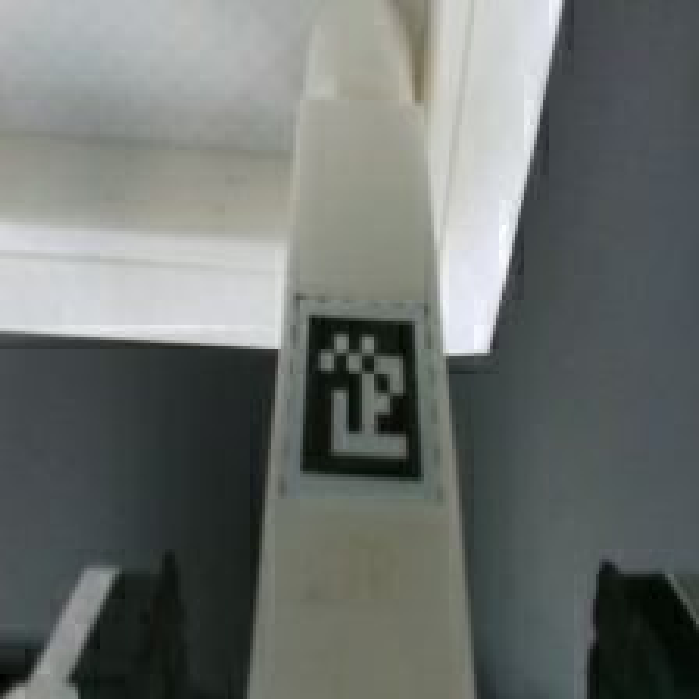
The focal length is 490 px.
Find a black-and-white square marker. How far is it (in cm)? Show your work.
Position in the image: (363, 391)
Endpoints: (294, 396), (428, 400)
Span in pixels = sqrt((428 - 294)^2 + (400 - 396)^2) = 134 px
Real span: about 2.4 cm
Depth = focal length * real span / span in pixels = 490 * 2.4 / 134 = 8.8 cm
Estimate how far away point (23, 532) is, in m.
0.288
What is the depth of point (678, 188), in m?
0.175
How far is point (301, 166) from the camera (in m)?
0.113
